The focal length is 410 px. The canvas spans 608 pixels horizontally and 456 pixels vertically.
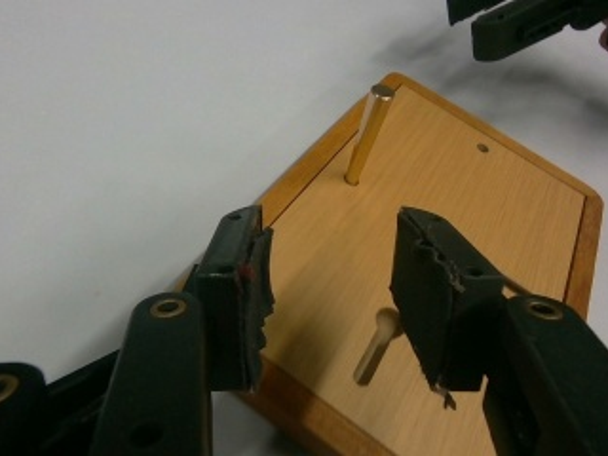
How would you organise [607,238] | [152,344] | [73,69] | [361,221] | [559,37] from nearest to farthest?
[152,344] → [361,221] → [73,69] → [607,238] → [559,37]

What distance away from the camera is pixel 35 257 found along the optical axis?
13.4cm

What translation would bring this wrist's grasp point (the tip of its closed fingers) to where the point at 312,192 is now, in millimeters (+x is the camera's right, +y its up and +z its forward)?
(-4, 15, 42)

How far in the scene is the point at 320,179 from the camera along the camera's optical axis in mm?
159

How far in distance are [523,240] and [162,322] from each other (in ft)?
0.499

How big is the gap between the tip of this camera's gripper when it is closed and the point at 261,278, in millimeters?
30

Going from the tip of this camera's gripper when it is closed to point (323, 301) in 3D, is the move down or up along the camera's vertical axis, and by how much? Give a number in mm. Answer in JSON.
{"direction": "down", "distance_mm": 21}

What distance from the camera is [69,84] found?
18.1cm

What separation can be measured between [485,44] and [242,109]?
12.0cm

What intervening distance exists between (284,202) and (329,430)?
0.075 metres

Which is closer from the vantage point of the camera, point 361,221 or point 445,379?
point 445,379

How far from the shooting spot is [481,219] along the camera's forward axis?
16.9 centimetres

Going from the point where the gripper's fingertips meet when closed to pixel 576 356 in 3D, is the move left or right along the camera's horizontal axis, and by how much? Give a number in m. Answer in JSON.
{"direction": "right", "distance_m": 0.031}

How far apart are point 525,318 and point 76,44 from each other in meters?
0.222

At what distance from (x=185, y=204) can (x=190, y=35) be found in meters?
0.115

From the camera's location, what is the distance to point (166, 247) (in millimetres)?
148

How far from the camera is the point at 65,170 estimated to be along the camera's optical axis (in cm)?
15.6

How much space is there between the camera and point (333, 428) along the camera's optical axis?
0.361 feet

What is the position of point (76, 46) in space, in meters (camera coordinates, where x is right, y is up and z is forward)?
(-0.110, 0.088, 0.195)

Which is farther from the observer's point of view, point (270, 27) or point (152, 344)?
point (270, 27)

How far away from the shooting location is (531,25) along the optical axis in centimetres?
19.1

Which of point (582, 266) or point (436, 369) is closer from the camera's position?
point (436, 369)

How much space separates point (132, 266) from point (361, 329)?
0.265 feet

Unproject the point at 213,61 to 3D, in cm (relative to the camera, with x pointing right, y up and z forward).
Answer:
(-4.8, 8.7, 21.5)

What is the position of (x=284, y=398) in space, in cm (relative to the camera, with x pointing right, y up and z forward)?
(-0.6, -4.6, 11.1)

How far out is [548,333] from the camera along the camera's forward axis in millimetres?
62

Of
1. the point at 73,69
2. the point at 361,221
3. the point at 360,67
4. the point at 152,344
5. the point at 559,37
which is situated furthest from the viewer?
the point at 559,37
